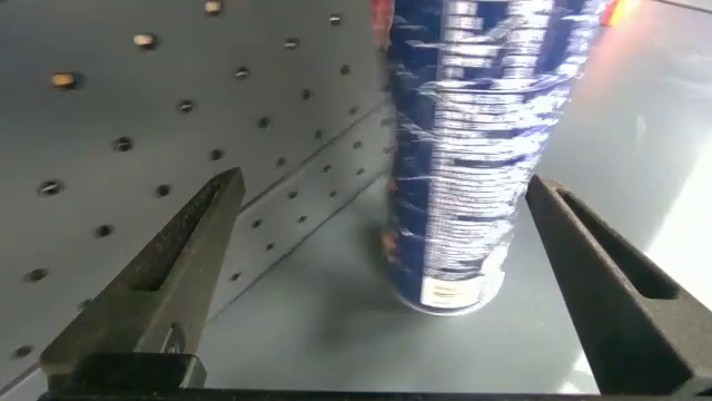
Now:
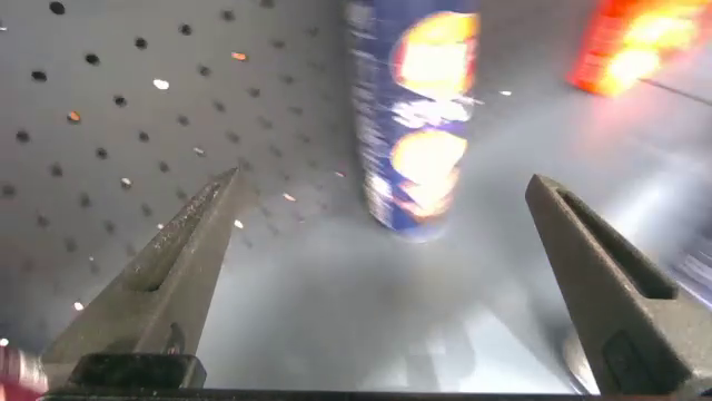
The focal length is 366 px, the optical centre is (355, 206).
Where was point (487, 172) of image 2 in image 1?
hidden
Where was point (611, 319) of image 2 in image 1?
on the gripper
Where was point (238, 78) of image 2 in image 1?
[19, 45]
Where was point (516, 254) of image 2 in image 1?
hidden
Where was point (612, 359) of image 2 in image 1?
on the gripper
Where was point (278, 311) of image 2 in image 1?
out of view
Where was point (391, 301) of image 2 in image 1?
out of view
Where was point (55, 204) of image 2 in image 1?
out of view
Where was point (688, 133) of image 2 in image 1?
out of view
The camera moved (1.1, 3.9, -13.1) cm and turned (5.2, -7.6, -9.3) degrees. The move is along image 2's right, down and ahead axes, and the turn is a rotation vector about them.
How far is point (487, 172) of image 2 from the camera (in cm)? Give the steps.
In image 1: hidden, so can't triangulate
Depth by eye: about 37.9 cm
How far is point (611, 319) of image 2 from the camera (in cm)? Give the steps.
In image 1: it moves with the camera, so can't triangulate
Depth by eye: about 8.4 cm
